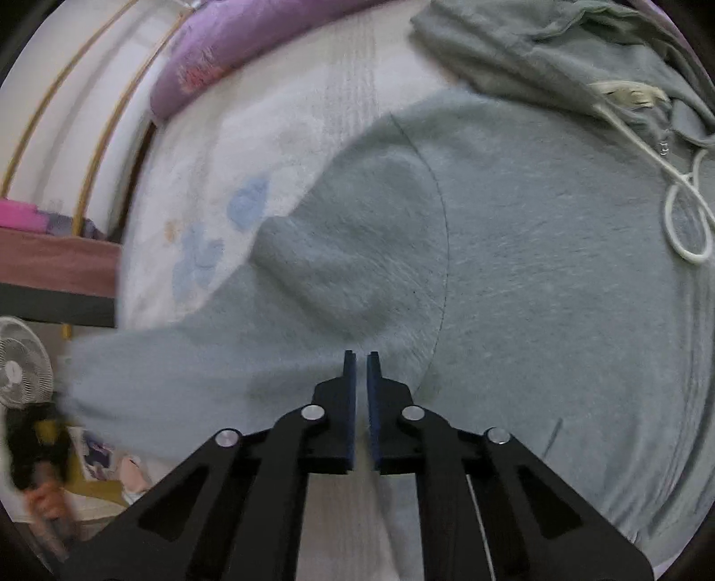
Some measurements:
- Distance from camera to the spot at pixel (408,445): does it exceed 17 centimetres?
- nope
